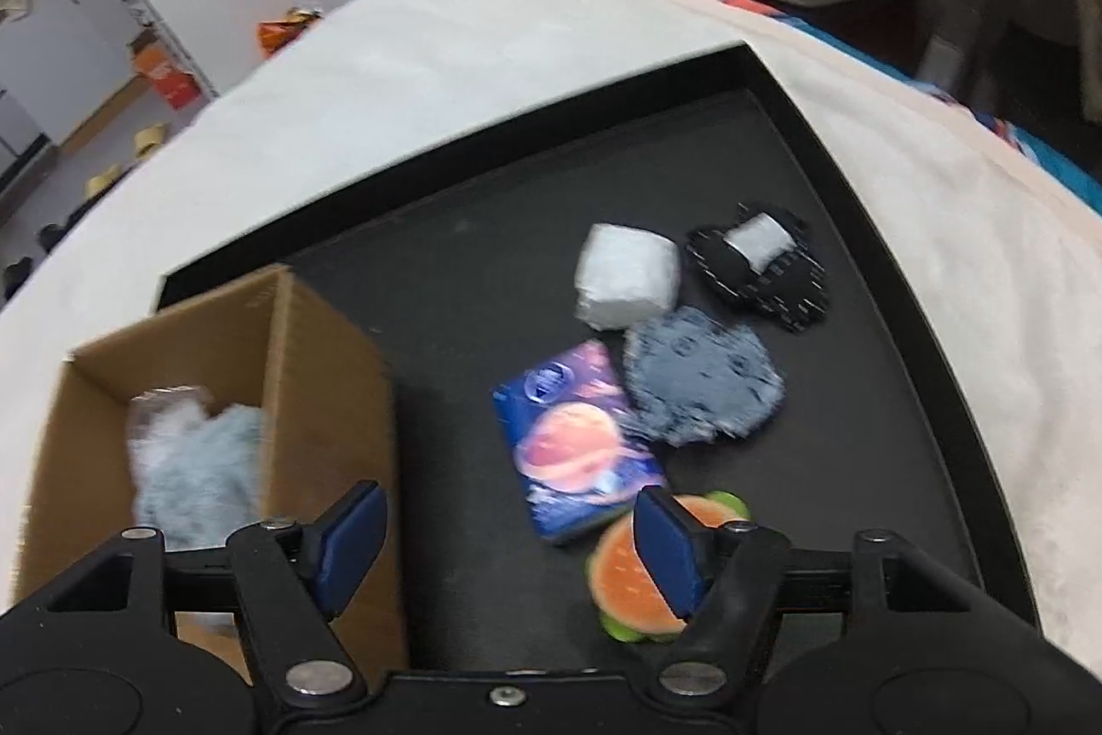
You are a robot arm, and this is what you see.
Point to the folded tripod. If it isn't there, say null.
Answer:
null
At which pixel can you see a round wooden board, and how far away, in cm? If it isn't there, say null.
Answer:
null
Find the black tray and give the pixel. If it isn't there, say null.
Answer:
(456, 256)
